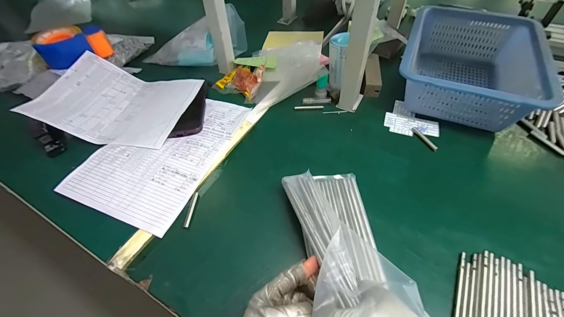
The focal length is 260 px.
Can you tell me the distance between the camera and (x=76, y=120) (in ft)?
1.748

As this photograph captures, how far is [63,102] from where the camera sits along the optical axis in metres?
0.555

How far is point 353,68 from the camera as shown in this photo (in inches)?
18.07

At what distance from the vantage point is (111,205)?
0.408m

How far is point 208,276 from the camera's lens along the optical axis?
347 millimetres

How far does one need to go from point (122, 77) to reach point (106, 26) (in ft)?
2.881

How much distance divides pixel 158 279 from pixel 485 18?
0.804 metres

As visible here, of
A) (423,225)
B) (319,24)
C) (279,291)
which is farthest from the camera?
(319,24)

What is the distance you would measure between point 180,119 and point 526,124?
0.653 meters

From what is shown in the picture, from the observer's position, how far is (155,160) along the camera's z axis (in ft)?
1.500

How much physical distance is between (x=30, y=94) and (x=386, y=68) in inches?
32.74

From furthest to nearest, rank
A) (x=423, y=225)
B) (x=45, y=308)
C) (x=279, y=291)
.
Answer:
(x=45, y=308) → (x=423, y=225) → (x=279, y=291)

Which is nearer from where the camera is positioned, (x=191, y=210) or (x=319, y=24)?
(x=191, y=210)

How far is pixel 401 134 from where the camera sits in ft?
1.587

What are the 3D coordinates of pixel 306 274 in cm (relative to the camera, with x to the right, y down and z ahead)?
(2.6, 12.4, 28.1)

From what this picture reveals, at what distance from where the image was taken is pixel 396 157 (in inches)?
17.87

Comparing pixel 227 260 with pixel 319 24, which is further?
pixel 319 24

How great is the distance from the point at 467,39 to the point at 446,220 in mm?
482

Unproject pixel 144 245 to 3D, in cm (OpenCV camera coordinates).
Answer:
(-19.2, 12.2, 36.6)

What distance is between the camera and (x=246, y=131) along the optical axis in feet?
1.669

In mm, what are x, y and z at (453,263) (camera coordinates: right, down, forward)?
(216, 132, 330)

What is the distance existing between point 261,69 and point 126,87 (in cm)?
32.9

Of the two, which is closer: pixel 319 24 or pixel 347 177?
pixel 347 177
